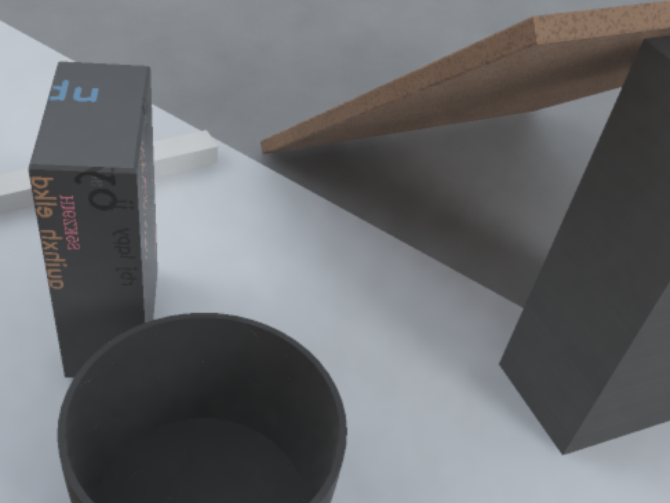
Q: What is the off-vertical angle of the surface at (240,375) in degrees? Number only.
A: 4
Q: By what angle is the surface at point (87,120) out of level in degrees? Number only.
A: 0
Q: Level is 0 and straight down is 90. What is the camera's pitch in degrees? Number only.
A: 42
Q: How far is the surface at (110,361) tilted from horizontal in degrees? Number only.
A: 90
